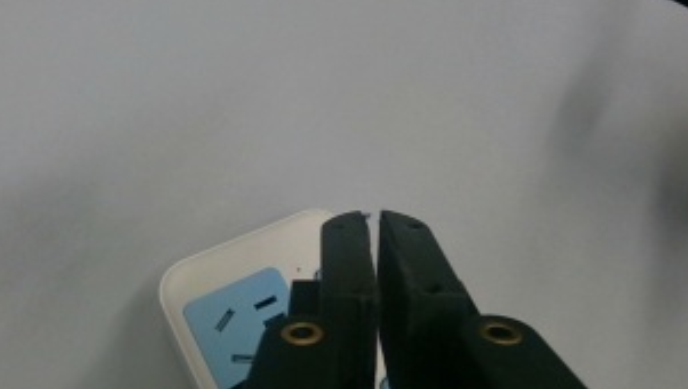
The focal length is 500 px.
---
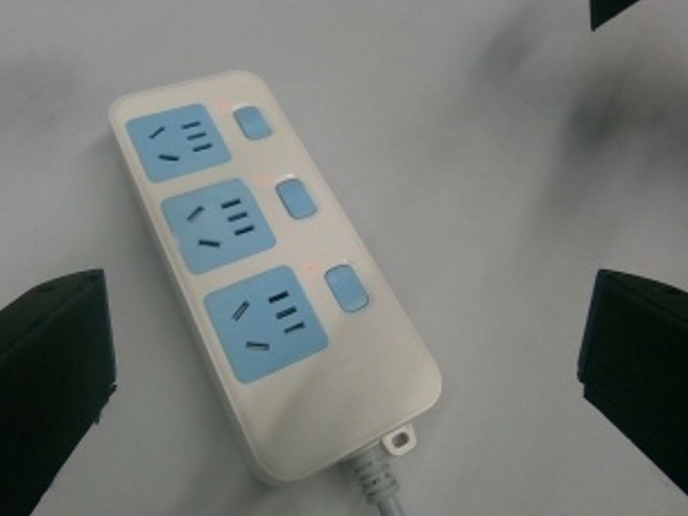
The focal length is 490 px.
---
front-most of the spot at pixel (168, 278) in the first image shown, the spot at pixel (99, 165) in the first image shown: The spot at pixel (168, 278) in the first image shown
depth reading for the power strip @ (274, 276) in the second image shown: 6.9 inches
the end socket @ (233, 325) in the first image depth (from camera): 6.0 inches
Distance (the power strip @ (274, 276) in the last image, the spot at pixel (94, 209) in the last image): 3.6 inches
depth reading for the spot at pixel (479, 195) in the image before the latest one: 9.6 inches
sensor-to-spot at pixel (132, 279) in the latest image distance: 7.6 inches
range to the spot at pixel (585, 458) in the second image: 8.0 inches
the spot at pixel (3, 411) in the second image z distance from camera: 2.3 inches
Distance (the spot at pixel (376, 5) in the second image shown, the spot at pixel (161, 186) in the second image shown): 8.1 inches
